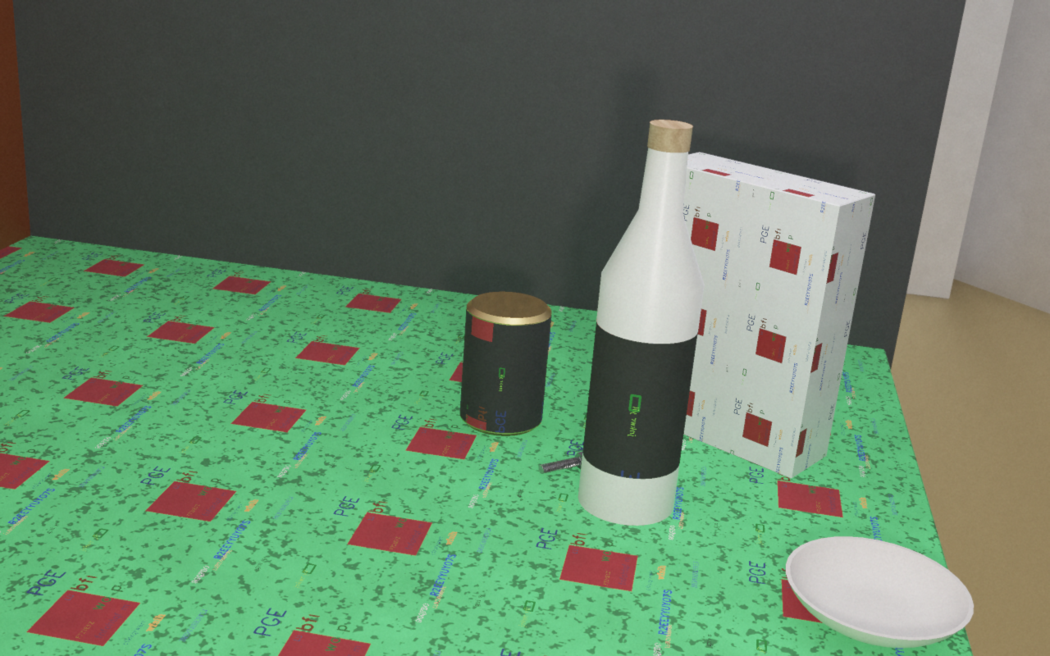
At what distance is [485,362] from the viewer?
1.01 metres

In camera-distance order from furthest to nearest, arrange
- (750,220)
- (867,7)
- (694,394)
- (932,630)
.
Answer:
(867,7), (694,394), (750,220), (932,630)

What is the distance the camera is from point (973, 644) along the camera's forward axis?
187.8cm

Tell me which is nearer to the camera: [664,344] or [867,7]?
[664,344]

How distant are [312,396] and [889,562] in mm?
519

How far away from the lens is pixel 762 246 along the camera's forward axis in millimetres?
965

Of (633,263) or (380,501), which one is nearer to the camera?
(633,263)

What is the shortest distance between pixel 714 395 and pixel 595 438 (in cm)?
17.5

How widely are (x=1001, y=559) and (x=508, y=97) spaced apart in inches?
54.71

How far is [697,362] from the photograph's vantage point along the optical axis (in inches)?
40.69

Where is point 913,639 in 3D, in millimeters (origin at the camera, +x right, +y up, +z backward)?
(245, -196, -748)

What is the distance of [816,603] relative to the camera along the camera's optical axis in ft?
2.67

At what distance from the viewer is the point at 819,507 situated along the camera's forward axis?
37.57 inches

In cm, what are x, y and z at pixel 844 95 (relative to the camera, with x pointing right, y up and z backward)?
(32.9, 23.9, -122.0)

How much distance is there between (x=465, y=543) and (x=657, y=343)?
201 mm

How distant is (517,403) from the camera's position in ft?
3.34

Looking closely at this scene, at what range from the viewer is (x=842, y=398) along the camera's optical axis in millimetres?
1166

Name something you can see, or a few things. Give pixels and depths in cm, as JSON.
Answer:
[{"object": "can", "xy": [504, 362], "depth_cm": 100.2}, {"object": "box", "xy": [771, 307], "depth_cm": 97.3}]
